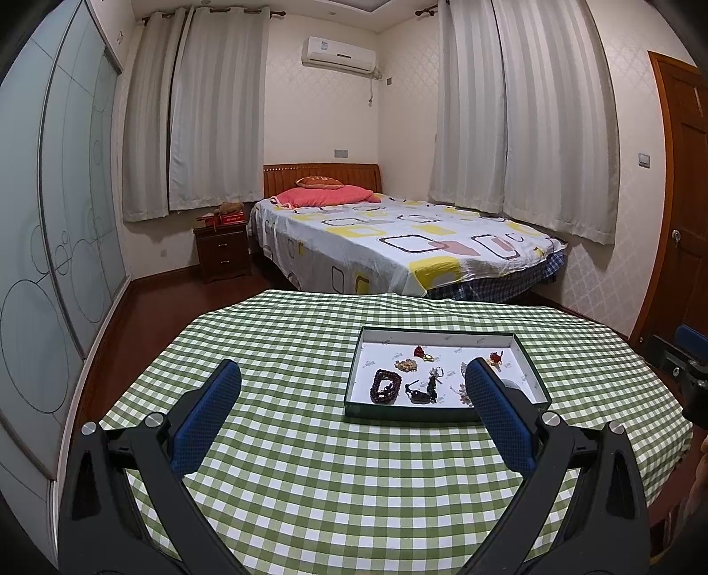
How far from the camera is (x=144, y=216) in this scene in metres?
1.761

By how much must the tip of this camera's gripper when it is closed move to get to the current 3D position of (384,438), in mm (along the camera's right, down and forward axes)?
(42, 172, 195)

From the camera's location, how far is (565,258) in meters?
1.430

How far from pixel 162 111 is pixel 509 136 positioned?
107.98 inches

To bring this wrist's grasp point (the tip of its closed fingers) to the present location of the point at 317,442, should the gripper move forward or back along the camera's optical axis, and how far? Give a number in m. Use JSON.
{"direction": "forward", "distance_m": 0.187}

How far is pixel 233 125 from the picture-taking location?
1927 mm

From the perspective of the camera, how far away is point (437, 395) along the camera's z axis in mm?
395

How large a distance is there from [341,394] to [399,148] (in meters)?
2.786

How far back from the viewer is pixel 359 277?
0.975m

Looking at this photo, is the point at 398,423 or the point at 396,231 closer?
the point at 398,423

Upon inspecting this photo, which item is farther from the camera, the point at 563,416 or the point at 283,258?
the point at 283,258

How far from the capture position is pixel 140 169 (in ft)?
5.239

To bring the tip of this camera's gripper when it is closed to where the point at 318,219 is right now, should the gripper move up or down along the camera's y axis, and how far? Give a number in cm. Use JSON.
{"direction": "up", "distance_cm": 41.5}

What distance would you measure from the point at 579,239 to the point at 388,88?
248.2cm

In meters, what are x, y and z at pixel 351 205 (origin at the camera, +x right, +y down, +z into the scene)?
(-0.025, -0.654, 2.170)

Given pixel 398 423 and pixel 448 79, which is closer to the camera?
pixel 398 423

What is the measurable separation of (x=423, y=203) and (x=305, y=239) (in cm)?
146.2

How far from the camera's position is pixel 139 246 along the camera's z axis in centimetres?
187.9

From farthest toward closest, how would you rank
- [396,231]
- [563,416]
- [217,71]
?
1. [217,71]
2. [396,231]
3. [563,416]

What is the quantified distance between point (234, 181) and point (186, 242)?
2.318 feet

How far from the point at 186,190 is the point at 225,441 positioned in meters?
2.256

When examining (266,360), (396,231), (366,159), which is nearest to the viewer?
(266,360)

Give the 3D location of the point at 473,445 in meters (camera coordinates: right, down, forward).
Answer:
(0.163, 0.218, 0.299)

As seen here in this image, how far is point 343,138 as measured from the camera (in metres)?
2.657

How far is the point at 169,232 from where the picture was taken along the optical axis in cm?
200.8

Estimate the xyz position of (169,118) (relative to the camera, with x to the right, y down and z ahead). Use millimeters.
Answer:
(-1577, -1422, 1595)

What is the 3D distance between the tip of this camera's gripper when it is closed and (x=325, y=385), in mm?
326
